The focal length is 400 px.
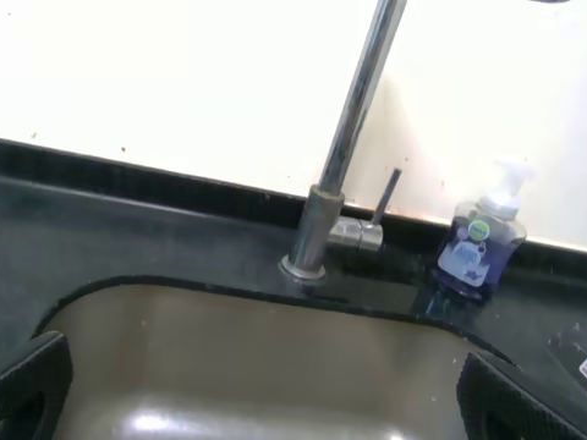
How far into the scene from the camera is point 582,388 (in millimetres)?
362

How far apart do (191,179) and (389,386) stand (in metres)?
0.30

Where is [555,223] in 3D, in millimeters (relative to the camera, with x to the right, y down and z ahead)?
(362, 4, 574)

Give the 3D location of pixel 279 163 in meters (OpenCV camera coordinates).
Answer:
(-0.018, -0.069, 0.491)

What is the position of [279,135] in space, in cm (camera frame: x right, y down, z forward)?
(-1.8, -10.1, 47.7)

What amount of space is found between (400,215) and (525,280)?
18.1 cm

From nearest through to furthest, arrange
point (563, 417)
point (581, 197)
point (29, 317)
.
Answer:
point (563, 417)
point (29, 317)
point (581, 197)

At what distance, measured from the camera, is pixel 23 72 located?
0.41 meters

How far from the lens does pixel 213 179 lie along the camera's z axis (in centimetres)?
47.4

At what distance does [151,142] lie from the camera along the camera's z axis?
459mm

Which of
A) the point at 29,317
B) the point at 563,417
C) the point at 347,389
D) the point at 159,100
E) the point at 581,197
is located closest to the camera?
the point at 563,417

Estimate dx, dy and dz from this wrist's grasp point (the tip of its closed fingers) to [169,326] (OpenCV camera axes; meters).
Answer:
(-0.097, 0.059, 0.226)

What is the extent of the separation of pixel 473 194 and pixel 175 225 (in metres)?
0.39

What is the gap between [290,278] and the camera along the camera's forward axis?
1.309 feet

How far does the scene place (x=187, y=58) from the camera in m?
0.43

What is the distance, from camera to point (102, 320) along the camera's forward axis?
30.5 cm

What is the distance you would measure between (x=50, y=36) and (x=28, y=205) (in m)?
0.18

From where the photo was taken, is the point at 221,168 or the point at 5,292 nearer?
the point at 5,292

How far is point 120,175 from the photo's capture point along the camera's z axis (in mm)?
444

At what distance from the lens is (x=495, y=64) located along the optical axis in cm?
47.3

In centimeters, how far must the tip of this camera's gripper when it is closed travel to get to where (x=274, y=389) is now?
27.0

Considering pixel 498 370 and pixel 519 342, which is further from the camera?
pixel 519 342

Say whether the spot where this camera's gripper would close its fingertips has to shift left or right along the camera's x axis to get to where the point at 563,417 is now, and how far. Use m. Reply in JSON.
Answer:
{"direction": "right", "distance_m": 0.051}

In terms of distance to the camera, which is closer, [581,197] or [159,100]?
[159,100]

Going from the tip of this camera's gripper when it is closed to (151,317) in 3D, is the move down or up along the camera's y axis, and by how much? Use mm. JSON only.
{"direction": "down", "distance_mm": 50}

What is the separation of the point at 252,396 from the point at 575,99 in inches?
19.78

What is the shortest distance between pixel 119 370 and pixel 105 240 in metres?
0.13
